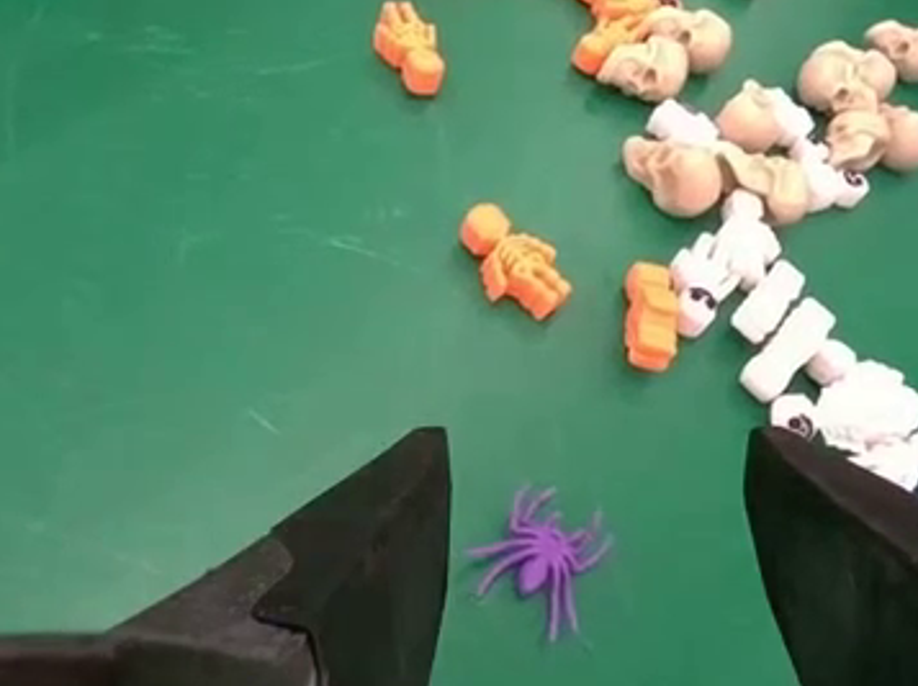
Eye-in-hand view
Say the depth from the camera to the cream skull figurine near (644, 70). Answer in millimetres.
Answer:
About 263 millimetres.
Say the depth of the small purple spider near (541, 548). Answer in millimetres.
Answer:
About 183 millimetres.
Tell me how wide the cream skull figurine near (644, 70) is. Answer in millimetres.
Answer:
About 25 millimetres.
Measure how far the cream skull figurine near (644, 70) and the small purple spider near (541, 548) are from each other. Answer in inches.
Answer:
~6.1 inches
